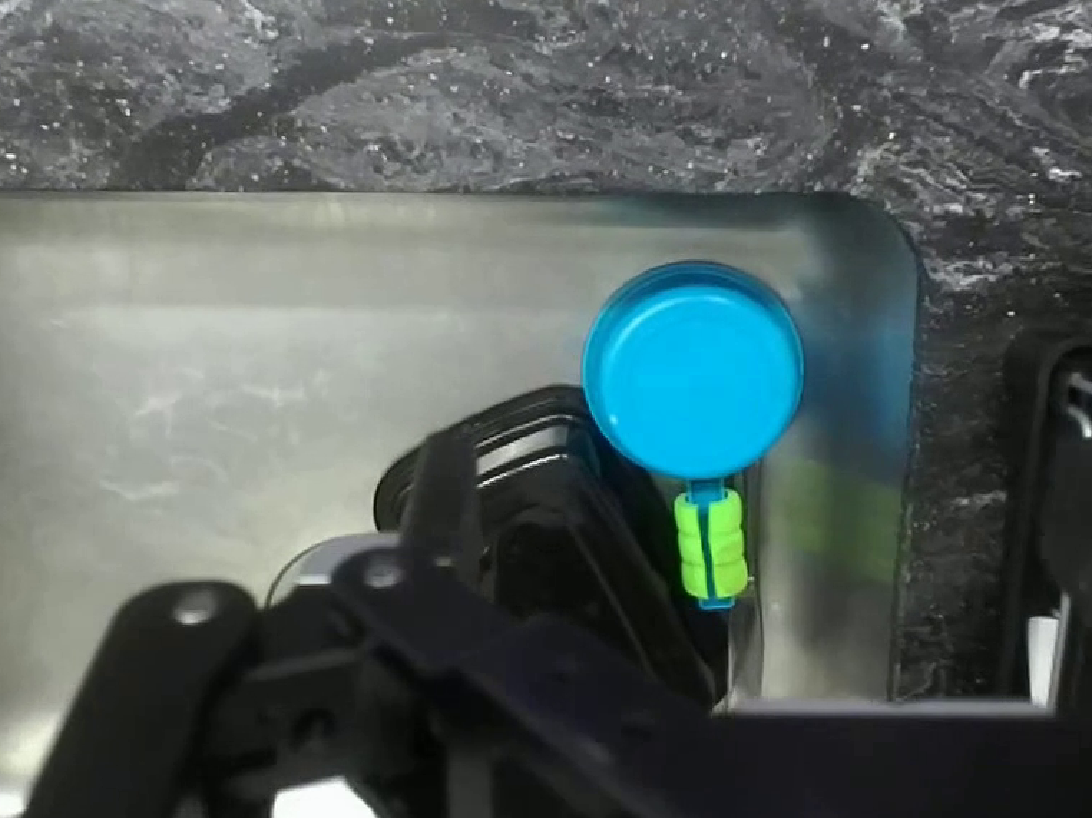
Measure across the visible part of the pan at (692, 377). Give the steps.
Physical size ~ 9.7 cm
Edges: (586, 401), (765, 450)
Size in pixels = sqrt((765 - 586)**2 + (450 - 401)**2) = 186 px
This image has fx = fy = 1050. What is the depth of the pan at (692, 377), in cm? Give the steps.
Depth = focal length * physical size / size in pixels = 1050 * 9.7 / 186 = 54.8 cm
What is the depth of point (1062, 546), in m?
0.16
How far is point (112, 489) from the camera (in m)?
0.60
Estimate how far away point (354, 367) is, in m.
0.58
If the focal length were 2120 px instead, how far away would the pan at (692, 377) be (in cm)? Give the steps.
Depth = focal length * physical size / size in pixels = 2120 * 9.7 / 186 = 110.6 cm
